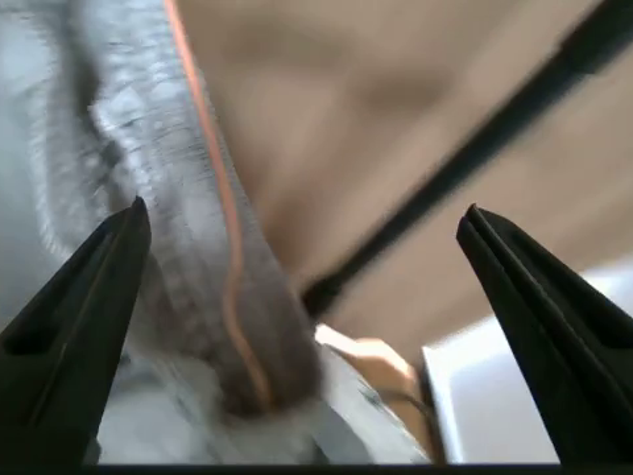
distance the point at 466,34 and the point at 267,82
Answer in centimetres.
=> 24.6
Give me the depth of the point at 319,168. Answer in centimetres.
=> 71.0
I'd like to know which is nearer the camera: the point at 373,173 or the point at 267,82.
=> point at 267,82
